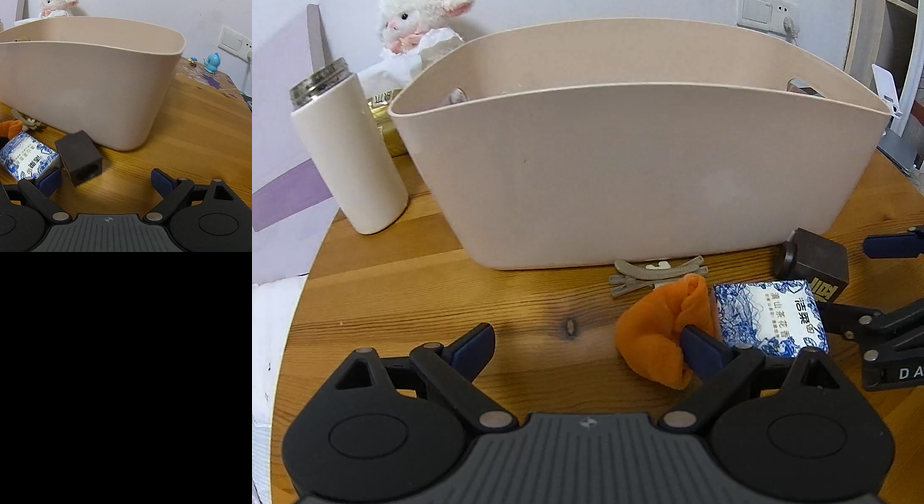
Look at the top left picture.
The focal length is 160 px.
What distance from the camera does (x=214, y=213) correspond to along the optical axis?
0.054m

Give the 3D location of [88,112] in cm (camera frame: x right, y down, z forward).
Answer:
(-3.4, -1.2, 14.3)

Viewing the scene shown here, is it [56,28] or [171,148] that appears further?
[56,28]

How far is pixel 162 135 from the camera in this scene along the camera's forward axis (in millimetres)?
215

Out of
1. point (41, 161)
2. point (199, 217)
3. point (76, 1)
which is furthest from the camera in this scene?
point (76, 1)

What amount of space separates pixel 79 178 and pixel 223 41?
0.608 m

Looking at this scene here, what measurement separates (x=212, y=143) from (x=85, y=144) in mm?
188

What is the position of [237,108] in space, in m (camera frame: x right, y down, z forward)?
(0.277, -0.046, 0.320)

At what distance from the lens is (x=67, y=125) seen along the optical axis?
17.0cm

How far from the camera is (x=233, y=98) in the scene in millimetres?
355

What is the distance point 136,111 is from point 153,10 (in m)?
0.500

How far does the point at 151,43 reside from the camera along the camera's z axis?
0.850ft

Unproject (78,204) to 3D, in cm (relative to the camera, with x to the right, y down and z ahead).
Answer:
(-4.4, 7.4, 13.3)

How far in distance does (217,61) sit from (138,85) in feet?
1.501

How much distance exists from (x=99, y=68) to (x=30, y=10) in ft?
2.416

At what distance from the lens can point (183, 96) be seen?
0.990 ft

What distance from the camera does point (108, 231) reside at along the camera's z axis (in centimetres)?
4.7

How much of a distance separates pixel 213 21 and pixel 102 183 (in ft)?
1.943

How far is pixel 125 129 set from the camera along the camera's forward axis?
0.149 metres

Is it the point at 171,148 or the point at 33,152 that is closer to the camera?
the point at 33,152

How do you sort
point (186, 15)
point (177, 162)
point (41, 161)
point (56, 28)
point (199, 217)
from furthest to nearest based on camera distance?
point (186, 15)
point (56, 28)
point (177, 162)
point (41, 161)
point (199, 217)

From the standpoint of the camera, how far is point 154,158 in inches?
7.29
